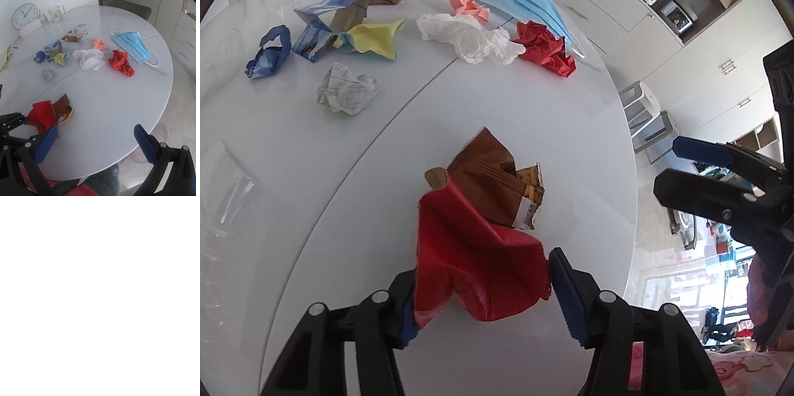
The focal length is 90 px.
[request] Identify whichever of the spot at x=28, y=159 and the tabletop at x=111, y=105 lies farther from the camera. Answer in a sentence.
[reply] Given the spot at x=28, y=159 and the tabletop at x=111, y=105, the farther one from the lens is the tabletop at x=111, y=105.
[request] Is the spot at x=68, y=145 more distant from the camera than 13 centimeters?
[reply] yep
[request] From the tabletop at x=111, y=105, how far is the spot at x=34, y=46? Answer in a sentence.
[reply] The 3D distance between the tabletop at x=111, y=105 and the spot at x=34, y=46 comes to 46.6 centimeters.
